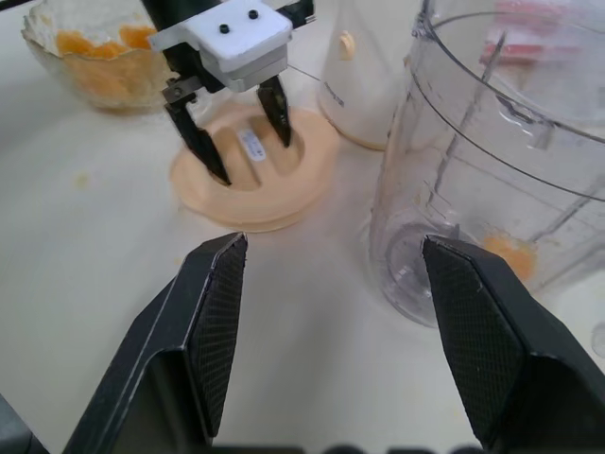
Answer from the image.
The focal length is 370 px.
What's the distance from my viewpoint to the surface at (360, 314)?
Options: 0.520 meters | 0.255 meters
Answer: 0.255 meters
Say the depth of the flat round cream plastic lid at (252, 169).
Options: 0.625 meters | 0.146 meters | 0.302 meters | 0.071 meters
Answer: 0.302 meters
Measure the straight-line distance from the flat round cream plastic lid at (252, 169) to the surface at (557, 261).
Options: 0.118 meters | 0.064 meters | 0.215 meters | 0.035 meters
Answer: 0.215 meters
